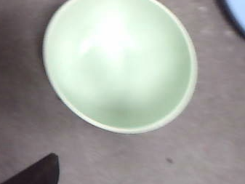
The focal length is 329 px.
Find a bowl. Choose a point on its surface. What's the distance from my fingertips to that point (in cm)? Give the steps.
Where the fingertips would meet: pixel (161, 161), depth ≈ 12.3 cm
Bowl: pixel (119, 59), depth ≈ 34.9 cm
Ahead = object depth − fingertip depth = 34.9 − 12.3 = 22.6 cm
Right of the fingertips ≈ -4.3 cm
Down from the fingertips ≈ -5.4 cm
Straight-line distance = √(ahead² + right² + down²) = √(22.6² + (-4.3)² + (-5.4)²) = 23.6 cm
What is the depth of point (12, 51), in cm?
31.8
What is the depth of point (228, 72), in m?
0.392
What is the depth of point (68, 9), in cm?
29.0
